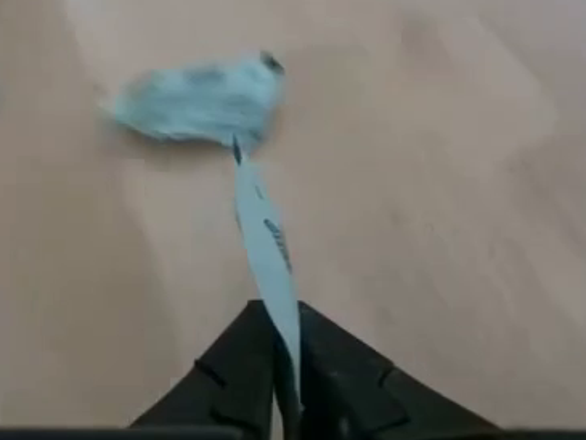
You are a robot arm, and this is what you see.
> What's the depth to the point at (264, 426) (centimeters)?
6.0 centimeters
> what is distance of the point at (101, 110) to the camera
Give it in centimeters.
16.3 centimeters
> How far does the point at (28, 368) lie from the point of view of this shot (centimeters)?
12.0 centimeters
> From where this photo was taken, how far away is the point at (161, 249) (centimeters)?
14.0 centimeters
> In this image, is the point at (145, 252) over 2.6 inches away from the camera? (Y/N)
Y
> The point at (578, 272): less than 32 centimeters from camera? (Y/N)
Y
